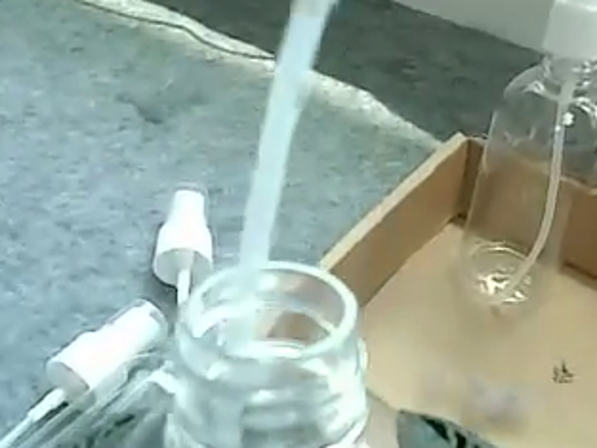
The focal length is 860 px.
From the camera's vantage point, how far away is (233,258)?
1.158 ft

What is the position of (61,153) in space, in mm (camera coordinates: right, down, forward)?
(-109, -32, 399)

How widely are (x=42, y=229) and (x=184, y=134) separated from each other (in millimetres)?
88

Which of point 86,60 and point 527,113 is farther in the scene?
point 86,60

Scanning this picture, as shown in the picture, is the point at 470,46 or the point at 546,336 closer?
the point at 546,336

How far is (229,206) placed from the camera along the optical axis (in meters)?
0.38

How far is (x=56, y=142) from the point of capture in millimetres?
405

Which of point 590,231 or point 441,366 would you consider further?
point 590,231

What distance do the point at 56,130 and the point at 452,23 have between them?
238mm

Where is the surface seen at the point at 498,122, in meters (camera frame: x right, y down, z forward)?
(0.070, -0.035, 0.301)

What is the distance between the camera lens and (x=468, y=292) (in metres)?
0.34

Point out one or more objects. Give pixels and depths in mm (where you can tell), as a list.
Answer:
- clear bottle (262, 374)
- box (578, 414): 302 mm

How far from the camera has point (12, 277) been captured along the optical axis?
1.115ft

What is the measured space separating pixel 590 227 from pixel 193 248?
15.7 cm

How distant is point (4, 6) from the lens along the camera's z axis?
1.620 ft

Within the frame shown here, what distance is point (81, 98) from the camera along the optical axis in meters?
0.43

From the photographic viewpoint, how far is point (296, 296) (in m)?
0.10

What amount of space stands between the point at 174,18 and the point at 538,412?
12.08 inches
